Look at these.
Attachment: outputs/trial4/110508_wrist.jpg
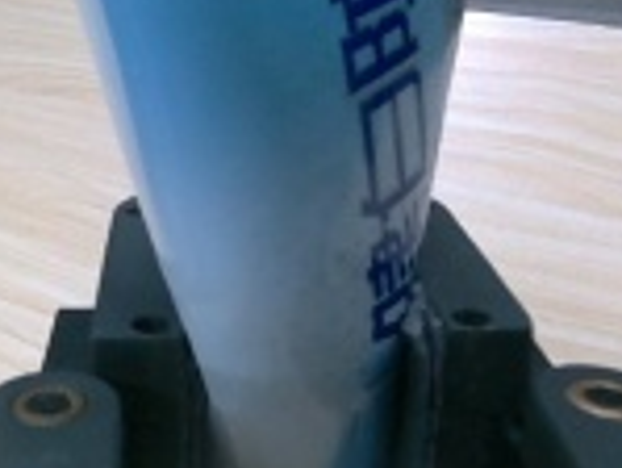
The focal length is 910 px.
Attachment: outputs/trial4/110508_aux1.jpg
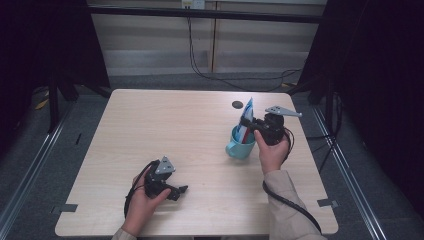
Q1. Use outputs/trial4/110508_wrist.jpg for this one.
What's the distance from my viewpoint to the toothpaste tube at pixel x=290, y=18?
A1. 6.3 cm, roughly.

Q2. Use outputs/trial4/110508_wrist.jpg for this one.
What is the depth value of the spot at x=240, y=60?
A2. Somewhere near 6.5 cm.

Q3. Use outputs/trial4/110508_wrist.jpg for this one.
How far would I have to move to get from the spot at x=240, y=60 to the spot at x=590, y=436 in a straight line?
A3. roughly 3.9 cm

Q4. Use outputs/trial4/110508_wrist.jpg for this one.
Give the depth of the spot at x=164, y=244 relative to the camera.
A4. Roughly 7.6 cm.

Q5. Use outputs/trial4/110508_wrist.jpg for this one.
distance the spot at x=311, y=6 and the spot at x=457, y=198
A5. Roughly 27.9 cm in a straight line.

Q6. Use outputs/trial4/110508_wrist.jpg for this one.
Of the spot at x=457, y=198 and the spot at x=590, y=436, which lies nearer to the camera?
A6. That would be the spot at x=590, y=436.

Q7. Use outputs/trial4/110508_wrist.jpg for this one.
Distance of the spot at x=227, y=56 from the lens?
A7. It's 6.4 cm away.

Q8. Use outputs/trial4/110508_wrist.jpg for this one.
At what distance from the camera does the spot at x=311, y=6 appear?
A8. About 6.3 cm.

